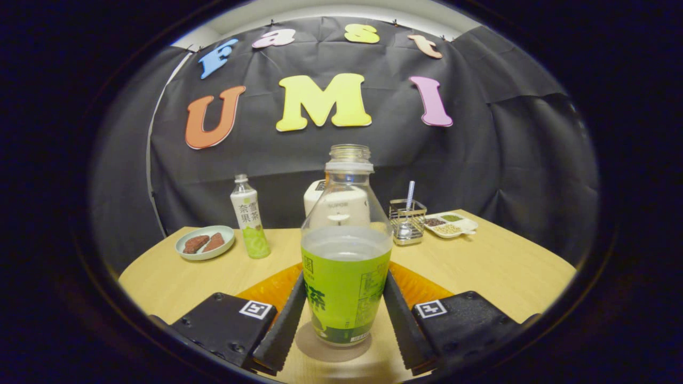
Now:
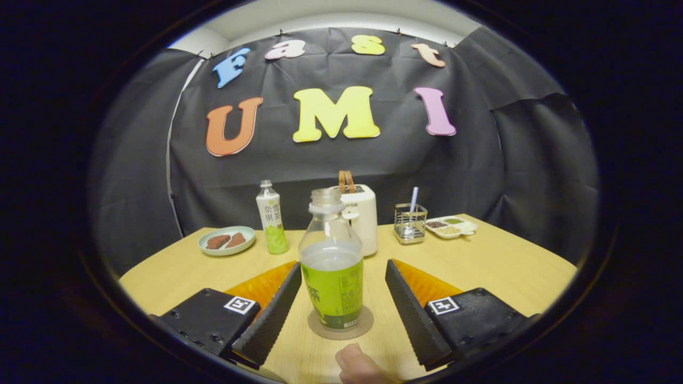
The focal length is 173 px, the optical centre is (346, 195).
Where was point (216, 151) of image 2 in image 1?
[195, 144]
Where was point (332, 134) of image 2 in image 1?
[319, 122]
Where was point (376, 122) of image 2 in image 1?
[368, 111]
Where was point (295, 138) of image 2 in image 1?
[279, 127]
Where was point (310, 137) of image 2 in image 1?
[295, 125]
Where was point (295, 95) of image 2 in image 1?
[281, 82]
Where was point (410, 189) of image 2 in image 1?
[405, 183]
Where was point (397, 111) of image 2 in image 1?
[391, 100]
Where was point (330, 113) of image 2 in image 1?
[317, 100]
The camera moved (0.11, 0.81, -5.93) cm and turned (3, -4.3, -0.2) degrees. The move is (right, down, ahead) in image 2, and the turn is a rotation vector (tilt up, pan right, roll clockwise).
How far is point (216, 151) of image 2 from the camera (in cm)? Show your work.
Same point in image 1: (195, 144)
Lens distortion: too large to triangulate
Estimated depth ≈ 58.5 cm
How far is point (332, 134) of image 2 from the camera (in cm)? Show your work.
Same point in image 1: (319, 122)
Lens distortion: too large to triangulate
Estimated depth ≈ 63.2 cm
